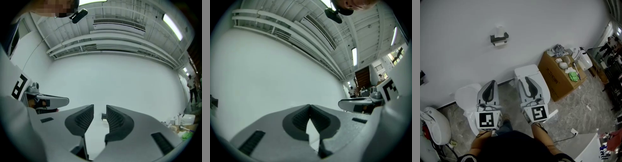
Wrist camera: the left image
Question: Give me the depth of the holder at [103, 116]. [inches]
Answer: I'd say 21.2 inches.

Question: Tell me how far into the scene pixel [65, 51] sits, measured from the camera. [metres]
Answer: Close to 1.411 metres.

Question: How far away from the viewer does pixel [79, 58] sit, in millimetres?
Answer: Looks like 1191 millimetres.

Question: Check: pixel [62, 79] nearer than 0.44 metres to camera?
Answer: no

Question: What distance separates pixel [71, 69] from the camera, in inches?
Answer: It's roughly 40.6 inches from the lens.

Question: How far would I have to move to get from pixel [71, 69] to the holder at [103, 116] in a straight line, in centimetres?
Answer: Looks like 116.3 centimetres.

